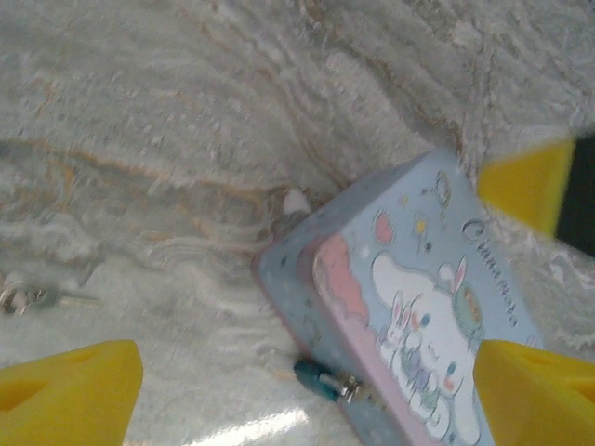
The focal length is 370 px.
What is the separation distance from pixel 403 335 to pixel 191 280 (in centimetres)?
12.1

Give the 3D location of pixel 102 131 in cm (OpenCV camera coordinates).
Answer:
(-10.6, -4.9, 19.3)

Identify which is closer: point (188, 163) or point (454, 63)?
point (188, 163)

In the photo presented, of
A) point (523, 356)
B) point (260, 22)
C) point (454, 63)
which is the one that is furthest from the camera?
point (454, 63)

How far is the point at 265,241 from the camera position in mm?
236

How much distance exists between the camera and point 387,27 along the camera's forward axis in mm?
320

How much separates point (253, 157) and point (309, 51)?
0.326ft

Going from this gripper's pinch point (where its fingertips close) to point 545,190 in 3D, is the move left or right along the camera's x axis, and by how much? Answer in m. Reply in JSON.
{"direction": "right", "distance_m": 0.080}

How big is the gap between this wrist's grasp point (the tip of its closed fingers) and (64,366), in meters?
0.054

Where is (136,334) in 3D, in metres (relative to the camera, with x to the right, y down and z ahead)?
(-0.087, 0.058, 0.191)

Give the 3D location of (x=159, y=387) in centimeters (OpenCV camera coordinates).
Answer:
(-7.6, 8.8, 19.4)

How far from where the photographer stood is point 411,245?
199 mm

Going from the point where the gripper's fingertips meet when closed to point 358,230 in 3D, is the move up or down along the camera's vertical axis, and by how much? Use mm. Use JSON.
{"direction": "up", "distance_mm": 31}

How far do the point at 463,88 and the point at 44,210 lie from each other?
375 millimetres

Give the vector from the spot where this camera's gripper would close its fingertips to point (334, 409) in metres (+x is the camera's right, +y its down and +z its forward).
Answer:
(0.021, 0.092, 0.156)

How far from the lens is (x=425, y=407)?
19.1 centimetres

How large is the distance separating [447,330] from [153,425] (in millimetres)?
168

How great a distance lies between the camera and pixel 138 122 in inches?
7.99

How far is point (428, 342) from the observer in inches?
7.77

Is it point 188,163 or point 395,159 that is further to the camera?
point 395,159

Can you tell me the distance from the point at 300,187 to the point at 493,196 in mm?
137

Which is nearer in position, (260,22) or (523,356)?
(523,356)

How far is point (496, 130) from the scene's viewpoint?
395 mm

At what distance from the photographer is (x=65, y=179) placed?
0.182 m

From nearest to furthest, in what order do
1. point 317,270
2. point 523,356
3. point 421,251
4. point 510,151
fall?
point 523,356
point 317,270
point 421,251
point 510,151

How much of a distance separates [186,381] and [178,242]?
0.078m

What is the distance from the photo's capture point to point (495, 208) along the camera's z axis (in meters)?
0.139
